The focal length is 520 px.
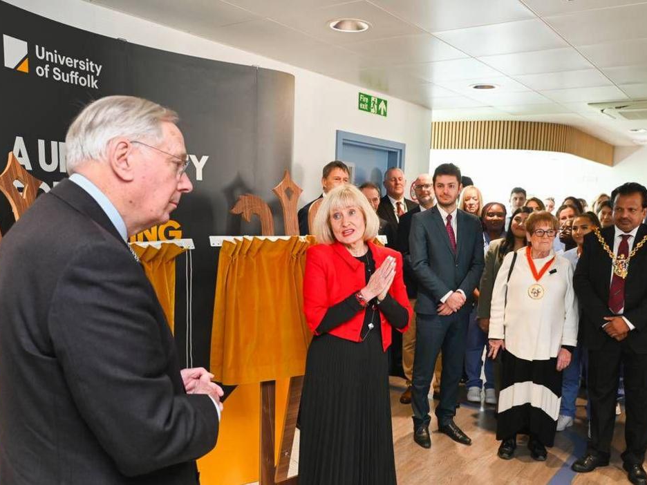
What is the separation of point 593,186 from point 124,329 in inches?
497

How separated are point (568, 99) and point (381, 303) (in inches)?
204

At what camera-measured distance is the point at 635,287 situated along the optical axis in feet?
9.10

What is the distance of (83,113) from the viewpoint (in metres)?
1.10

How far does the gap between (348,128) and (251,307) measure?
360 cm

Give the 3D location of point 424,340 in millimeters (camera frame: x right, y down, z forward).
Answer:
(639, 623, 3253)

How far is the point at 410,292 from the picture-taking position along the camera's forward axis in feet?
12.6

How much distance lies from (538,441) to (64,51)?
3207 mm

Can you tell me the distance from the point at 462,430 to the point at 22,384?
3.03m

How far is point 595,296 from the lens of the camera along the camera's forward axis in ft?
9.34

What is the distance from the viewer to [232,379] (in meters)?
2.32

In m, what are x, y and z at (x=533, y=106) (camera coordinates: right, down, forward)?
(2.78, -1.81, 6.72)

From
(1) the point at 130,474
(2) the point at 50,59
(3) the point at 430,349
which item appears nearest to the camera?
(1) the point at 130,474

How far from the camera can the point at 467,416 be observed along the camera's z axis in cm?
375

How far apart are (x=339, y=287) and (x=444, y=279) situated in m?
1.15

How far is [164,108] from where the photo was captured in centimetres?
118

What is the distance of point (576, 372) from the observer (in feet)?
11.8

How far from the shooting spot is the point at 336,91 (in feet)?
17.7

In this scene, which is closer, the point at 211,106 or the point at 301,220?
the point at 211,106

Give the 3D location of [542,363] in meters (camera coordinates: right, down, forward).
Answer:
(1.26, 0.69, 2.90)

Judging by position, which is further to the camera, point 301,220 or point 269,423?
point 301,220

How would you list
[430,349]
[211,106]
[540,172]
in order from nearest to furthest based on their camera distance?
[211,106], [430,349], [540,172]

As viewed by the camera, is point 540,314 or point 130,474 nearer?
point 130,474
